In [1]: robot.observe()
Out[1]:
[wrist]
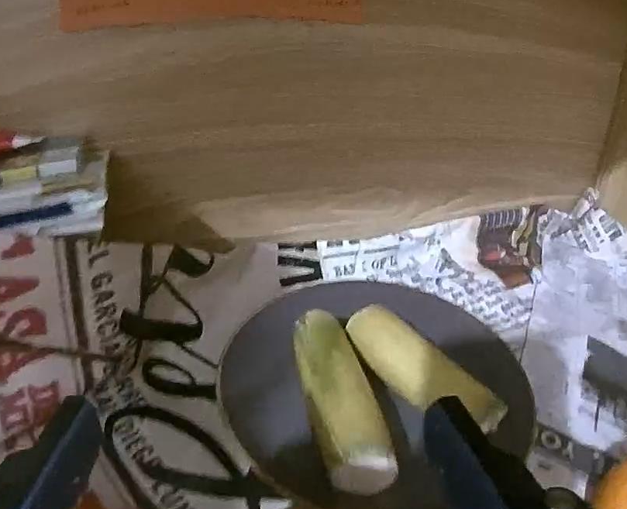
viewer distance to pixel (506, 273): 41.6 centimeters.
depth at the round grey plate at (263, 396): 25.9 centimeters.
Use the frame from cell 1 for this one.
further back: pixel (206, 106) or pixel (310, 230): Pixel (310, 230).
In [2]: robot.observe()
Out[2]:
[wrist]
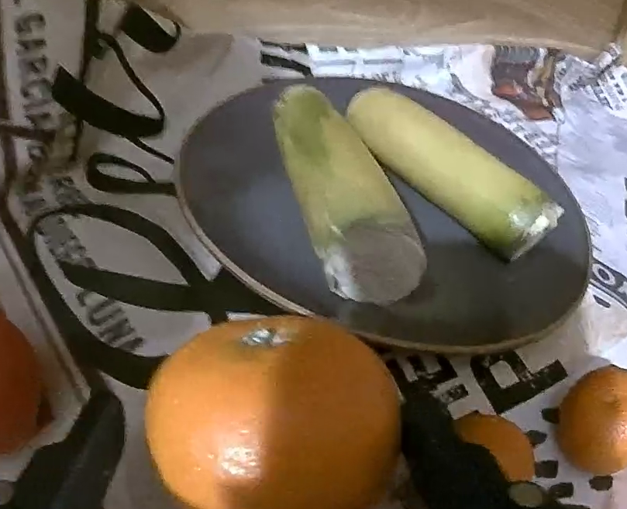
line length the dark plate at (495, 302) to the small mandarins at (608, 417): 6.3 centimeters.
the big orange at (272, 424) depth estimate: 8.7 centimeters.
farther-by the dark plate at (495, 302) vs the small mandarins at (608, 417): 4.9 centimeters.
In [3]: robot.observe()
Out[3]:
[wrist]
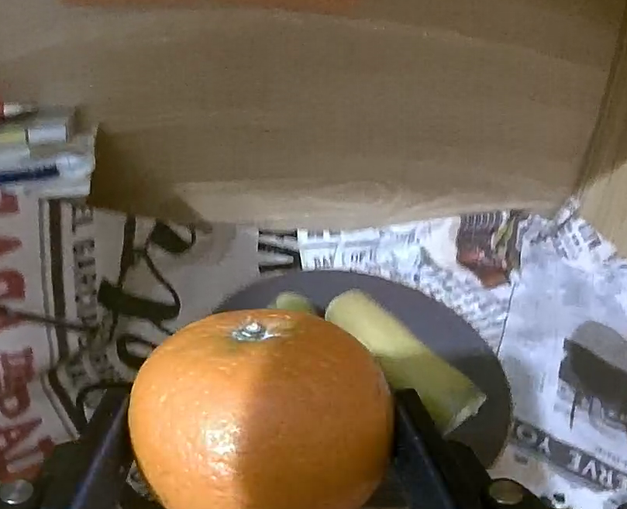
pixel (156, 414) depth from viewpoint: 8.9 centimeters.
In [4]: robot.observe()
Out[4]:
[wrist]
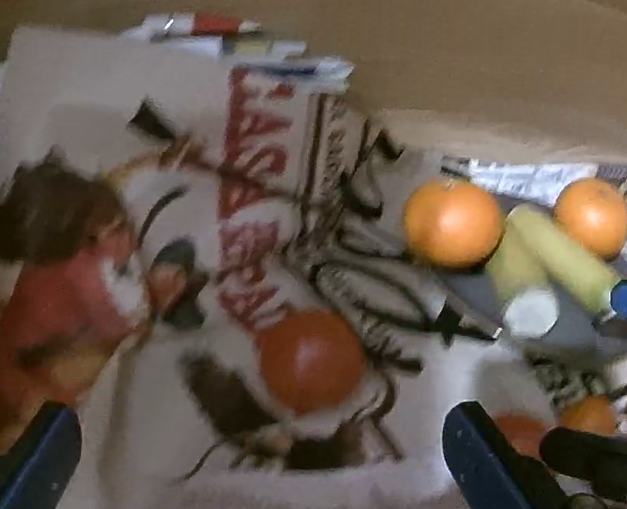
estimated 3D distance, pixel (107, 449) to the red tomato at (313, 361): 9.9 centimeters.
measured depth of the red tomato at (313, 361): 20.7 centimeters.
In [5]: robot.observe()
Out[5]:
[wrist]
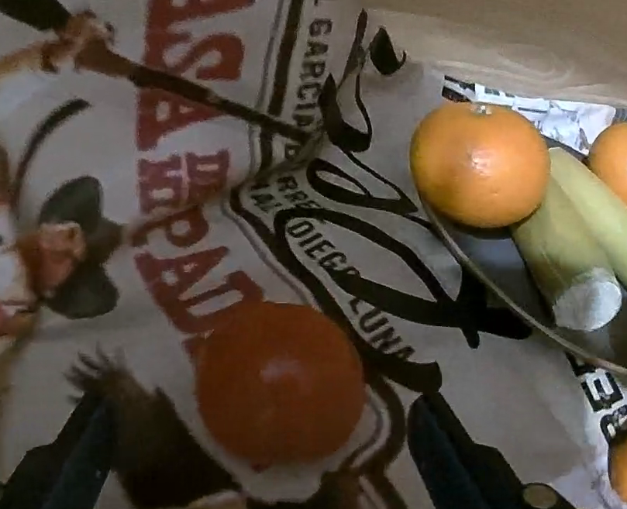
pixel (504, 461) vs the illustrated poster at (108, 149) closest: Pixel (504, 461).
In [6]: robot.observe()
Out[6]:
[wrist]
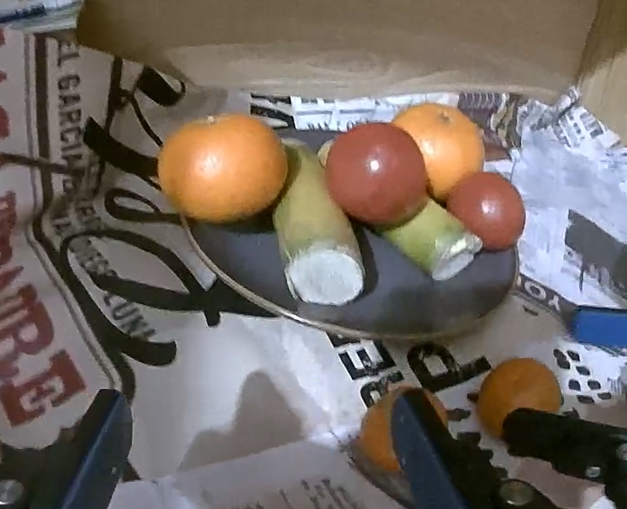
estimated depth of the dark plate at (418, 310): 22.2 centimeters.
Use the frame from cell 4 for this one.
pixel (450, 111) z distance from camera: 40.1 centimeters.
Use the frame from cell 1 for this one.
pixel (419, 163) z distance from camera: 39.0 centimeters.
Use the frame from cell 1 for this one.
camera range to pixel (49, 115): 26.4 centimeters.
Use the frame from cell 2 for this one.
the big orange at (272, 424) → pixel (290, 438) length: 0.4 centimeters.
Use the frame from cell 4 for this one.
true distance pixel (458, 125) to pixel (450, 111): 1.6 centimeters.
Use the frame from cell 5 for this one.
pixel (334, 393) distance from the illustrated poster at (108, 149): 12.0 centimeters.
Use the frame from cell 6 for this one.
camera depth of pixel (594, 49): 42.0 centimeters.
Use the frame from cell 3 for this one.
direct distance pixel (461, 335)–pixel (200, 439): 26.1 centimeters.
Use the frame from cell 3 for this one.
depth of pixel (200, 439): 8.4 centimeters.
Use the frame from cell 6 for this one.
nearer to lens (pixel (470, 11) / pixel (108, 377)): Pixel (108, 377).
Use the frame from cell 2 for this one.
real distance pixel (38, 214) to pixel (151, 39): 10.2 centimeters.
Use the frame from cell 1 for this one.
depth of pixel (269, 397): 26.0 centimeters.
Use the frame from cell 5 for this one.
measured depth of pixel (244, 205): 21.5 centimeters.
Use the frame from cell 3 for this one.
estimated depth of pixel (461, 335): 31.3 centimeters.
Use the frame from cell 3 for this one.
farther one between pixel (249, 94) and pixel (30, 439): Pixel (249, 94).
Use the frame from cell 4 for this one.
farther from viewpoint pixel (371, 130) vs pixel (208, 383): Pixel (371, 130).
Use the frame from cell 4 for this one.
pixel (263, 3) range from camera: 32.1 centimeters.
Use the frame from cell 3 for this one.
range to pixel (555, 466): 24.4 centimeters.
